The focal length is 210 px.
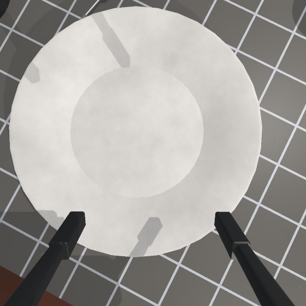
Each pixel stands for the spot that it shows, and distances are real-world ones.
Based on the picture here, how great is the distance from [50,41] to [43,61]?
21mm

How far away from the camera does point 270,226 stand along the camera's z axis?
0.226 m

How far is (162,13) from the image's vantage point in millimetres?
218

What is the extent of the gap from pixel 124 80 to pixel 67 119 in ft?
0.249

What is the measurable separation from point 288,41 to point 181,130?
0.525ft

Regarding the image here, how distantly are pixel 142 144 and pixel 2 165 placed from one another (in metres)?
0.155

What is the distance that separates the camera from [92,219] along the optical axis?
0.213 meters

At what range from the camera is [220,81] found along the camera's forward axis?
0.221 meters

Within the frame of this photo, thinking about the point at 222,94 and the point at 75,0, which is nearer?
the point at 222,94

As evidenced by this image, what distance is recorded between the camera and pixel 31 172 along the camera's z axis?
211 mm

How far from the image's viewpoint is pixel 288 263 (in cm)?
22.3

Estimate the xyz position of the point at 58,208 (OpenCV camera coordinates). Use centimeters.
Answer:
(-9.4, 5.6, 21.0)

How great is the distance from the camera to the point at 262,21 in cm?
24.0

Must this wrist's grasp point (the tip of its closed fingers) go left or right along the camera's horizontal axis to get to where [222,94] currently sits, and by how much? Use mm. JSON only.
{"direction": "right", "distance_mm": 75}

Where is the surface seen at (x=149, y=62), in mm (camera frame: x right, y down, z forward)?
(-4, -100, 232)

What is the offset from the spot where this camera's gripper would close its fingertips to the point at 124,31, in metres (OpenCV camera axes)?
(-0.029, -0.171, 0.088)

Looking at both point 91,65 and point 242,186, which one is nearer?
point 242,186

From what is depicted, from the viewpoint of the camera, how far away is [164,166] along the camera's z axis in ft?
0.742

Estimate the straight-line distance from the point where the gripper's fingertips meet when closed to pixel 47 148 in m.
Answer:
0.145

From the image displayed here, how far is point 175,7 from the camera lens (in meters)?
0.242

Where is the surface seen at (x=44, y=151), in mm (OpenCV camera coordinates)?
(-112, -1, 219)

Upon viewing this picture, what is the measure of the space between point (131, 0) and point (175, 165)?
19.5 centimetres

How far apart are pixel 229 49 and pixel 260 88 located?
0.189 ft

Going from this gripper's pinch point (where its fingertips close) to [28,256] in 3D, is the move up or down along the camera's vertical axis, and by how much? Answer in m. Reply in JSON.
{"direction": "down", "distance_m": 0.068}
